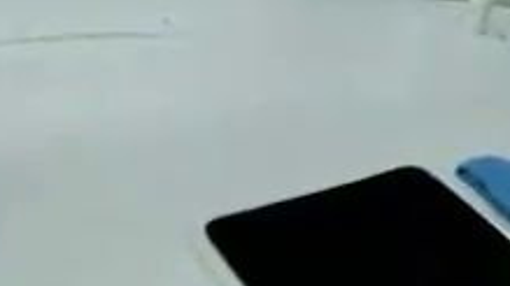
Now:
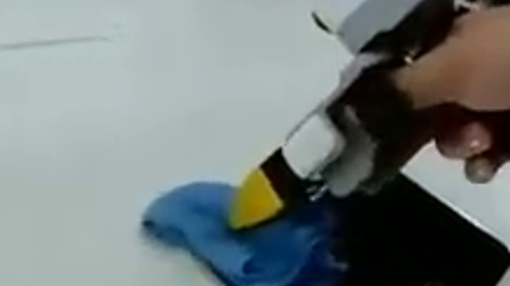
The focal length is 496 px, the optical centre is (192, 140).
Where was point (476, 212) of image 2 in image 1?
[506, 223]
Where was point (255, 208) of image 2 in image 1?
moved
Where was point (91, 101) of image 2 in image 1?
[139, 91]
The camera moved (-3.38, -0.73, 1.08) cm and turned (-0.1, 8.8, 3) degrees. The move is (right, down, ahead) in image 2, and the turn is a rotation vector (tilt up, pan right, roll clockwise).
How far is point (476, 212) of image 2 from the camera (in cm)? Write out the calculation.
In image 1: (506, 223)
Lens distortion: too large to triangulate
Depth ≈ 40.4 cm
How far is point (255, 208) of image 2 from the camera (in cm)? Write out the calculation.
In image 1: it moved, so can't triangulate
Depth ≈ 27.4 cm
